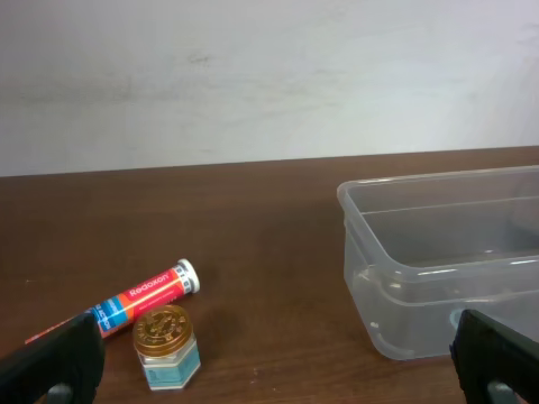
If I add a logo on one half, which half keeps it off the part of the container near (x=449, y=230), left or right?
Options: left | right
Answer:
left
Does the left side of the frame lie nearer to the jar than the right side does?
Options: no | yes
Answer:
yes
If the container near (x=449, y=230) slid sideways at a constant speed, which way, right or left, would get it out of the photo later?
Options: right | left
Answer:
left
